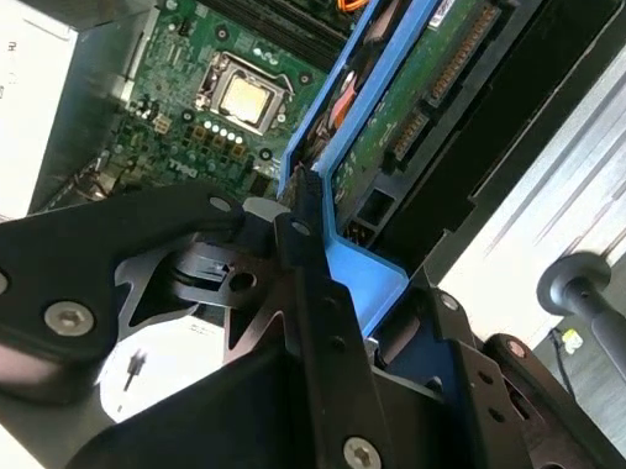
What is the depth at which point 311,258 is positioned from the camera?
0.350ft

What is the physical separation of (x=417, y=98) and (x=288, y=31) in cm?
30.3

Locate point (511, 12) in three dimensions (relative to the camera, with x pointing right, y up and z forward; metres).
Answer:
(0.044, 0.049, 0.108)

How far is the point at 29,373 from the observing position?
0.062 metres

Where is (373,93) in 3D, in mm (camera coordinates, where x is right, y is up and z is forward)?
(18, 41, 145)

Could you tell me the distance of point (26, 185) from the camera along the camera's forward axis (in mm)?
300

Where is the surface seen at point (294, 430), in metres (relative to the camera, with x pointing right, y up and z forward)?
(-0.003, -0.028, 0.069)

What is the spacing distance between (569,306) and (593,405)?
1.647m

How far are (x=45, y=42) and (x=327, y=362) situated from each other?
265 mm

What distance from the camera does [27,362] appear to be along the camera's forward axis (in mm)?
61

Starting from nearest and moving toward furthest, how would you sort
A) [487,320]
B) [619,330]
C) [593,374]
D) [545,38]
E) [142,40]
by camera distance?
[545,38], [142,40], [619,330], [487,320], [593,374]

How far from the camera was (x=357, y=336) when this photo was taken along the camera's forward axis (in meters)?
0.086

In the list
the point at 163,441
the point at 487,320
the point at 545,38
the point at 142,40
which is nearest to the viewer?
the point at 163,441

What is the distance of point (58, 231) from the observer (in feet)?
0.262

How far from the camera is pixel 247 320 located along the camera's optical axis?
10.9 cm

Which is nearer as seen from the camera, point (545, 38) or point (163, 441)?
point (163, 441)

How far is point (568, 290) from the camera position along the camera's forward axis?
525 mm

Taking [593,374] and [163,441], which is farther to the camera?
[593,374]

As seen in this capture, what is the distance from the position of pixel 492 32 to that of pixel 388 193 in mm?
44

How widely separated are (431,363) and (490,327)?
503 millimetres

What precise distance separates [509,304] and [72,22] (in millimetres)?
496

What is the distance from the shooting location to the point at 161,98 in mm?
416
